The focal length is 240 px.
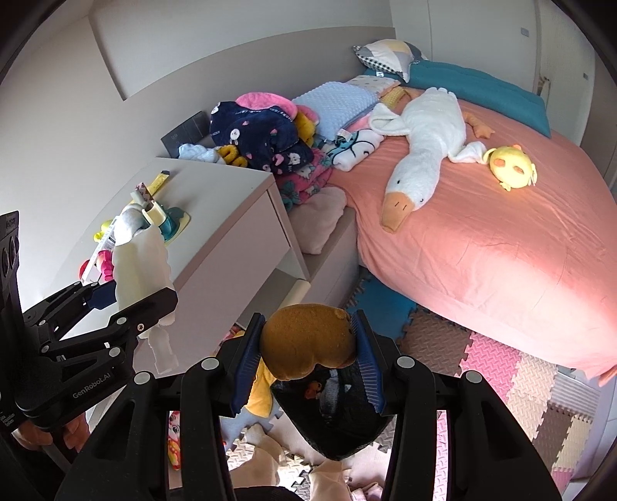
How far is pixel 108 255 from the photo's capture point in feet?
0.936

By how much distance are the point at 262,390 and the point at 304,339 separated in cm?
85.8

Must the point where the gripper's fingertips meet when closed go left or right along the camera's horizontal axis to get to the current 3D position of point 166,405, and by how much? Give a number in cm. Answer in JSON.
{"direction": "left", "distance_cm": 5.1}

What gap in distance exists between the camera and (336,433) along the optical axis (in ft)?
2.134

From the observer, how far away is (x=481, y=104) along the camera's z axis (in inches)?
38.74

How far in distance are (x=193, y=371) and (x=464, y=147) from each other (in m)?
1.010

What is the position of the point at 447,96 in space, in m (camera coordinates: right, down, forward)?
(0.610, -0.715, 0.721)

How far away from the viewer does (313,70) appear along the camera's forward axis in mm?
933

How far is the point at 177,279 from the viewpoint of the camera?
10.50 inches

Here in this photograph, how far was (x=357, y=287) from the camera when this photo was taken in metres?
1.026

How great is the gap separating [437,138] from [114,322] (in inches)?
34.60

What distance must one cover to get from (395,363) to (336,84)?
1.140 metres

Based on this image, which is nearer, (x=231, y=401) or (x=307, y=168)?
(x=231, y=401)

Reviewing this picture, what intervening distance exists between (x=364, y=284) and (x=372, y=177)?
0.496 m

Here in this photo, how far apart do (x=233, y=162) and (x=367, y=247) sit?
502 millimetres

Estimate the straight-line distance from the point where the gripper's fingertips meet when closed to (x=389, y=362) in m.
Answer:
0.059

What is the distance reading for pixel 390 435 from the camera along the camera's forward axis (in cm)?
64.6

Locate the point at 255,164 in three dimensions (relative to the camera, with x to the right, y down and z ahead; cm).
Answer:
(-13.5, -24.1, 56.4)

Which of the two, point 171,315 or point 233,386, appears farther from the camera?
point 171,315

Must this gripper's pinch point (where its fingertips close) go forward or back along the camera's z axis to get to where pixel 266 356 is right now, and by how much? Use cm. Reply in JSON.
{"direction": "back", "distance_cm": 3.0}

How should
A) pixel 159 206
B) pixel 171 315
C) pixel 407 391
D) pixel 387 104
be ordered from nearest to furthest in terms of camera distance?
1. pixel 407 391
2. pixel 171 315
3. pixel 159 206
4. pixel 387 104

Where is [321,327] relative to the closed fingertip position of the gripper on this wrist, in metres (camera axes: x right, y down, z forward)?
(0.005, -0.006, -0.026)

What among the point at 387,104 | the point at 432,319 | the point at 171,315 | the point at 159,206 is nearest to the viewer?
the point at 171,315

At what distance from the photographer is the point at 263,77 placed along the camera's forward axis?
74.0 centimetres

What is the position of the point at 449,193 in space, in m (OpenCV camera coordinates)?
(0.435, -0.203, 0.618)

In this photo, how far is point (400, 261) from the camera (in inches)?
29.12
